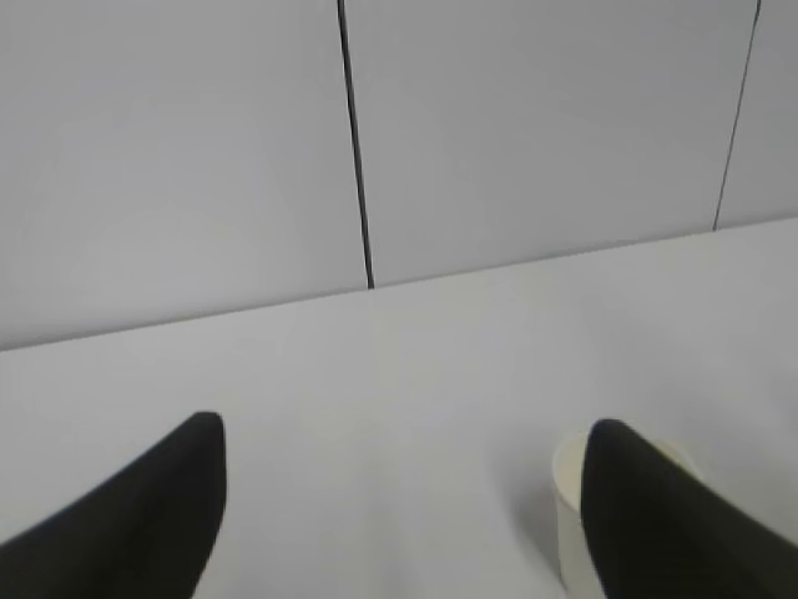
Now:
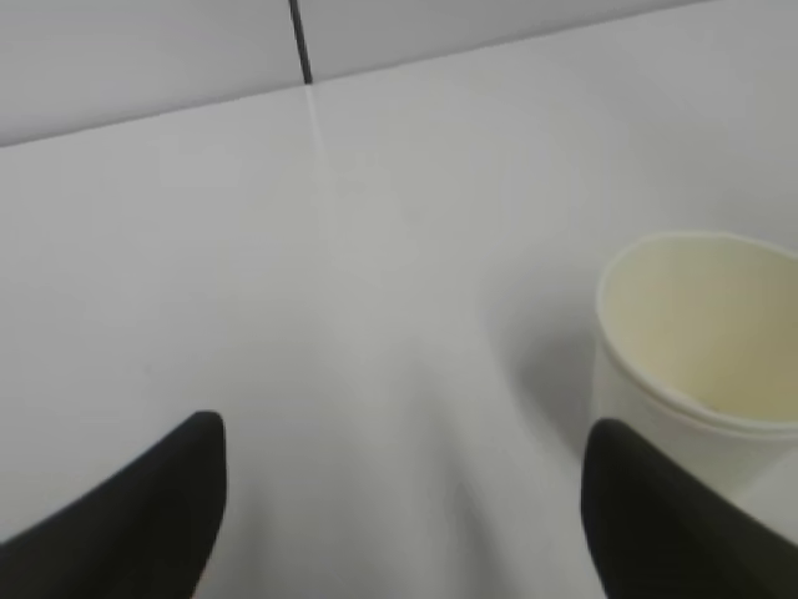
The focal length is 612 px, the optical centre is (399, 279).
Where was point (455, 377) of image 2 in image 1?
[470, 509]
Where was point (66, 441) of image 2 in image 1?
hidden
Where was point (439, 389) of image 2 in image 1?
[458, 517]
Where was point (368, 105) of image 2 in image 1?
[414, 306]
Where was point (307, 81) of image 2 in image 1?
[370, 287]
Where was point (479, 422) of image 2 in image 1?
[485, 541]
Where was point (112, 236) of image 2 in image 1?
[233, 397]
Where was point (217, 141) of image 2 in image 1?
[305, 329]
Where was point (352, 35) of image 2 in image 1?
[404, 256]
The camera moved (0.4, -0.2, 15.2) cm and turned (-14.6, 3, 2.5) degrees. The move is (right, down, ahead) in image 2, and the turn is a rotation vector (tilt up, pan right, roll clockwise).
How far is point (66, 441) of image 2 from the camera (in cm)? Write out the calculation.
Match in image 1: hidden, so can't triangulate
Estimated depth ≈ 25.8 cm
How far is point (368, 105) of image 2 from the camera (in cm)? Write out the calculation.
Match in image 1: (414, 306)
Lens distortion: small
Corrected for the turn = (414, 306) rotated by (14.6, -3, -2.5) degrees = (379, 148)
Shift in y = 148 - 105 = 43 px
Pixels from centre = 148 - 279 = -131 px
Depth = (focal length × move down - pixels from centre × move ahead) / shift = (612 × (-0.2) - (-131) × 15.2) / 43 = (-122.4 - (-1991.2)) / 43 = 1868.8 / 43 = 43.5 cm
